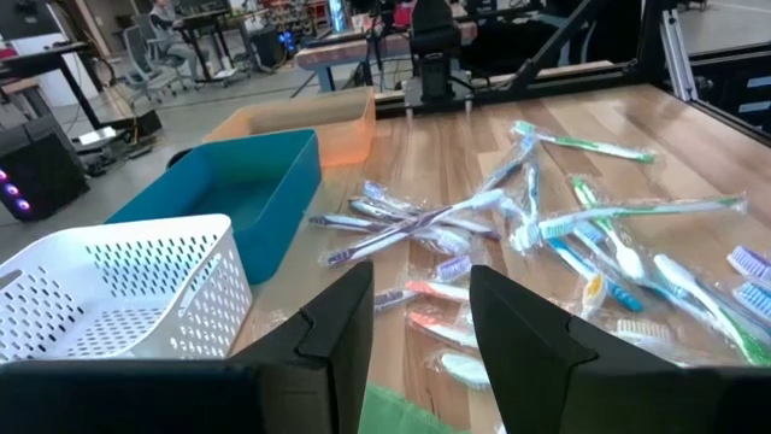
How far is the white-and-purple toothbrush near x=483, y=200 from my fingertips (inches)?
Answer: approximately 12.3 in
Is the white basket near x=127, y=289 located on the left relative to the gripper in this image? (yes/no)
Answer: yes
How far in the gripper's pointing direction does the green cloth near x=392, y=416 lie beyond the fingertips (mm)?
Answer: approximately 94 mm
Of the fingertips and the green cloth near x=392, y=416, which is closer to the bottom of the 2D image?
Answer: the green cloth near x=392, y=416
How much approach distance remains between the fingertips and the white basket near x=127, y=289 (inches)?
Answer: approximately 9.3 in
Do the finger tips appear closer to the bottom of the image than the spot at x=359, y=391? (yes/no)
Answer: no
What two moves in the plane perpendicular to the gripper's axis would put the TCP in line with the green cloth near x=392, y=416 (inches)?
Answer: 0.3 in to the left, 5.8 in down
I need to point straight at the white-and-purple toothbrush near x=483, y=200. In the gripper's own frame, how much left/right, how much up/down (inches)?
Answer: 3.5 in to the right, 2.5 in down
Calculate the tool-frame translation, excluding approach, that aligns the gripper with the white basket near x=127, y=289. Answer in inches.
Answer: 10.5 in to the left, 5.5 in down
